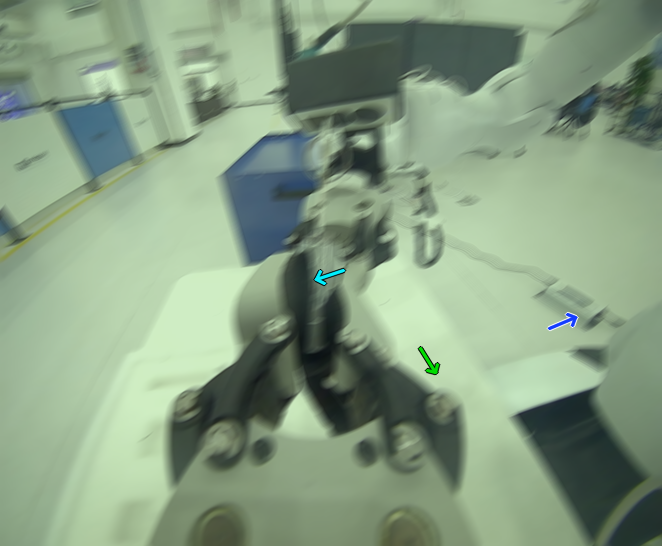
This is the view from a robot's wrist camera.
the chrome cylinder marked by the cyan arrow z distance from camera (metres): 0.117
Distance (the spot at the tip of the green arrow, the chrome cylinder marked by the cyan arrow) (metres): 0.372
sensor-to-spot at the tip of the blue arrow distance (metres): 1.168
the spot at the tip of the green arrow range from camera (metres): 0.396
